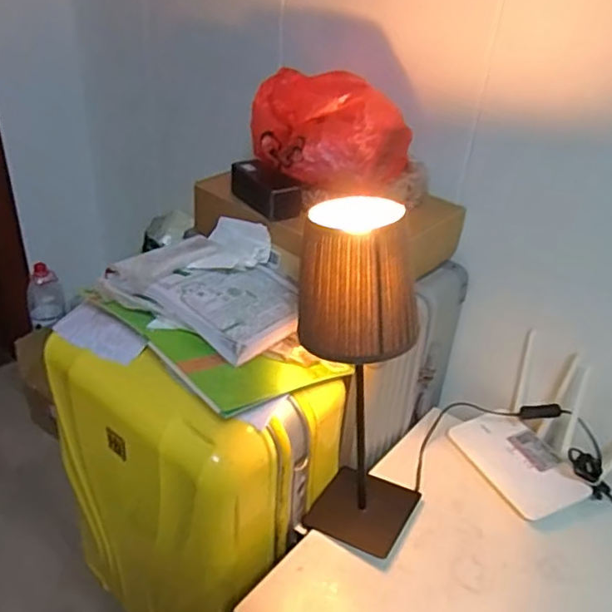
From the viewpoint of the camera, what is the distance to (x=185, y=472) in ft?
2.372

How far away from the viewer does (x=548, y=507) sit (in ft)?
2.974

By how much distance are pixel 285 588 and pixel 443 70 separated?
75.9 centimetres

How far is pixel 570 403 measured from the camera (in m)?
0.948

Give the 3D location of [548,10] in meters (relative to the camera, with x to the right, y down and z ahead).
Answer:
(0.320, -0.391, 0.798)

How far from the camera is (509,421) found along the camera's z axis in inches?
40.72

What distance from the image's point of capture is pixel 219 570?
79.9 cm

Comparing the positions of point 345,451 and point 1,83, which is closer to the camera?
point 345,451

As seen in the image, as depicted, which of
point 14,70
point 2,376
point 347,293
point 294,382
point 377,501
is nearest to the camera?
point 347,293

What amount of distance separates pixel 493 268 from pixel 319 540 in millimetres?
506

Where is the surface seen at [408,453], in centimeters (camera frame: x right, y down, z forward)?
(16.6, 23.8, 98.3)

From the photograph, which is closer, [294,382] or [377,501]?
[294,382]

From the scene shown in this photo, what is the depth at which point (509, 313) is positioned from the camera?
1008mm

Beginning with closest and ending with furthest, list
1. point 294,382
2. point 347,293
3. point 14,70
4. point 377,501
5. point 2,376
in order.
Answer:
point 347,293 < point 294,382 < point 377,501 < point 14,70 < point 2,376

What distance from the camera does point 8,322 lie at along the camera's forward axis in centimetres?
171.9

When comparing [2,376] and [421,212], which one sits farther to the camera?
[2,376]

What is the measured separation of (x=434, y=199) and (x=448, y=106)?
0.464 ft

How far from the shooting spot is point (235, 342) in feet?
2.472

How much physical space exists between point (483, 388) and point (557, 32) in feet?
1.875

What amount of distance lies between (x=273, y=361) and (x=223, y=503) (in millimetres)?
185

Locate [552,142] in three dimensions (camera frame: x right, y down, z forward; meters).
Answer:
(0.361, -0.239, 0.886)

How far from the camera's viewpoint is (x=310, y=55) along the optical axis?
103.4 centimetres

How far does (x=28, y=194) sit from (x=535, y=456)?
1356 mm
